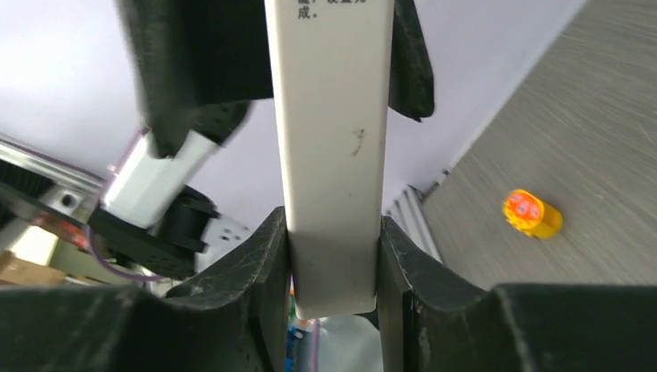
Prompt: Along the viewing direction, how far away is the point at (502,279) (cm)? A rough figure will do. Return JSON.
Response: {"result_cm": 48}

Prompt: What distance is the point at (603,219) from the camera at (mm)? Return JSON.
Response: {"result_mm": 389}

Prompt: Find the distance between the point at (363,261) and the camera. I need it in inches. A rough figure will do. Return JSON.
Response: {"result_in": 5}

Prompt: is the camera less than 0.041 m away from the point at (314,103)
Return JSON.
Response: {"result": false}

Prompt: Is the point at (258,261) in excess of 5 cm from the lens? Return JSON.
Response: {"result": true}

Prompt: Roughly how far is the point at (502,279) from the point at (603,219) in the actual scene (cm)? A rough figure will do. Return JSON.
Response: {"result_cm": 14}

